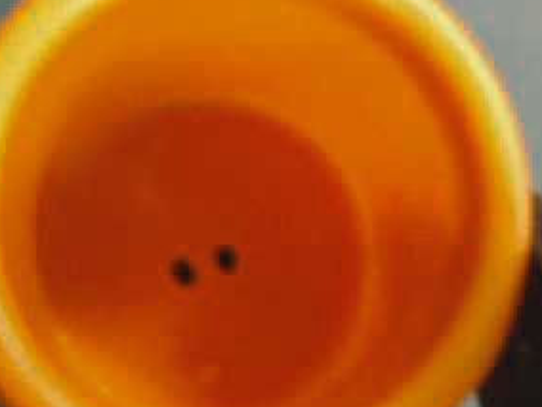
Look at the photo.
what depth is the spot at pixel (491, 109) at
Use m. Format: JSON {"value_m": 0.124}
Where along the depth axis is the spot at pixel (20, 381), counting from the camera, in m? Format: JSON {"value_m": 0.113}
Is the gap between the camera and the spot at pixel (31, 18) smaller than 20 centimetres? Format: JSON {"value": true}
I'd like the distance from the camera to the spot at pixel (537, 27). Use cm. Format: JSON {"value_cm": 18.8}
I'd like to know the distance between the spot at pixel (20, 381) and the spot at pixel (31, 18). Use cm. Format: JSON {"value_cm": 3.5}
